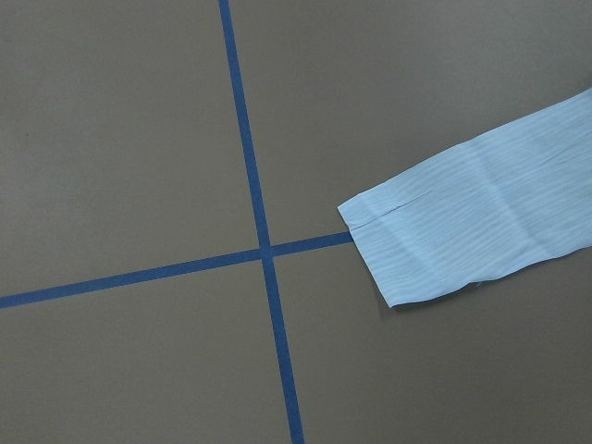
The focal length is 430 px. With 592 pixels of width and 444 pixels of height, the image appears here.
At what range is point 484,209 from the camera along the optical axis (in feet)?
1.240

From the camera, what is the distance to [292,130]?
408 mm

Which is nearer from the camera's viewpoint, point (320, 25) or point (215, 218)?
point (215, 218)

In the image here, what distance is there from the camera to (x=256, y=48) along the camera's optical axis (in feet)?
1.418

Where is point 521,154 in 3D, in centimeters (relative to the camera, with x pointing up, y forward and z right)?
(6.3, 39.0, 20.4)

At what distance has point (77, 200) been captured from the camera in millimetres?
399

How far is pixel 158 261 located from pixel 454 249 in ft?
0.847

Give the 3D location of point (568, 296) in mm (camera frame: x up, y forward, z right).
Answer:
(-60, 358, 227)

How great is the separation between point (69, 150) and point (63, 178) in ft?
0.093

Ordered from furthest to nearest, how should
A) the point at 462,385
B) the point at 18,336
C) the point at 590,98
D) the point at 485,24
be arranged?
the point at 485,24, the point at 590,98, the point at 18,336, the point at 462,385

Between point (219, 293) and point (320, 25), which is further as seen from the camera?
point (320, 25)

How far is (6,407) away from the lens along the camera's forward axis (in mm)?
355

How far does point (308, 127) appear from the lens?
1.338ft

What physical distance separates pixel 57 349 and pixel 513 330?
38.2 centimetres

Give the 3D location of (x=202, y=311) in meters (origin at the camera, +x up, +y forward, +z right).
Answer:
(-0.074, 0.368, -0.081)

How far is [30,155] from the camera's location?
0.412m

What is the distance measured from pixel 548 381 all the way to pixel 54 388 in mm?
403

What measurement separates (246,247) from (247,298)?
0.146 ft

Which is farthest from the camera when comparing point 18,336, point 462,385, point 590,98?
point 590,98

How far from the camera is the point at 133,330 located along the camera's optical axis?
14.40 inches

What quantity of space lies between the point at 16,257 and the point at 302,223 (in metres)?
0.261

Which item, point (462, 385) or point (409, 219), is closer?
point (462, 385)

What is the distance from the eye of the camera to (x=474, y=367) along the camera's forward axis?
1.138 ft
